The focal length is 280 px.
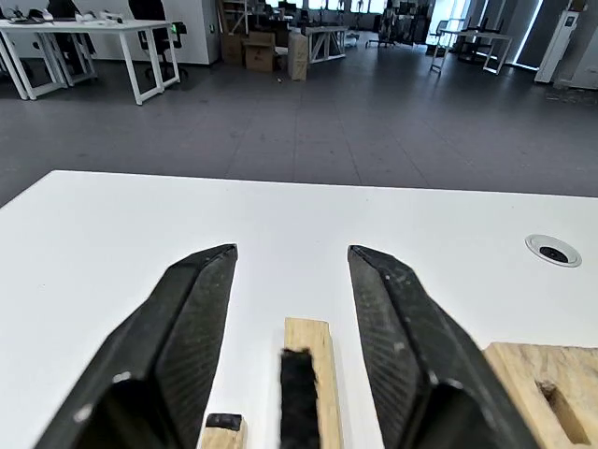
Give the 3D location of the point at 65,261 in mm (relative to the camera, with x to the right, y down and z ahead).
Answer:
(-243, 23, 295)

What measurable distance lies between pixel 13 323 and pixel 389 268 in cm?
32.1

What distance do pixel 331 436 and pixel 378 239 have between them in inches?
9.04

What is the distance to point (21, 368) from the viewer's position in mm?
211

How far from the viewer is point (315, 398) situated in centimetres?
19.3

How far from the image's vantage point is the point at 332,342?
221 mm

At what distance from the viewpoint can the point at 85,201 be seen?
14.90 inches

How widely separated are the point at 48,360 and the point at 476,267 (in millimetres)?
411

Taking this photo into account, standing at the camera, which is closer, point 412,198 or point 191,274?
point 191,274

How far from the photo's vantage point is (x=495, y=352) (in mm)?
211

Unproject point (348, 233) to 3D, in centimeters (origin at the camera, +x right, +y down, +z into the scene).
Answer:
(6.3, -0.7, 35.6)

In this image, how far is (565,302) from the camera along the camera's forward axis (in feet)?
0.939

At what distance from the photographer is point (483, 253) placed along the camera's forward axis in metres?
0.339

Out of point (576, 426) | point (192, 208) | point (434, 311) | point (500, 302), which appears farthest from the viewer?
point (192, 208)

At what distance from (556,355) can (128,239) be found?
0.414 m

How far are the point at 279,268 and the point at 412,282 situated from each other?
9.45 inches

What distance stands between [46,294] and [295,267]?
0.237 metres

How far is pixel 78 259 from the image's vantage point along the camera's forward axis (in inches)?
11.76

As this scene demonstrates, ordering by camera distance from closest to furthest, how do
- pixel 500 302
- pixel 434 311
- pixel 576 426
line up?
pixel 434 311 < pixel 576 426 < pixel 500 302

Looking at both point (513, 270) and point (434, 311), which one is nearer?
point (434, 311)

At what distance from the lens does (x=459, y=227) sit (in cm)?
37.6

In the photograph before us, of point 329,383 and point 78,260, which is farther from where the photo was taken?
point 78,260

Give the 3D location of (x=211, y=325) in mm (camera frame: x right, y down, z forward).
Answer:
(-24, 23, 76)
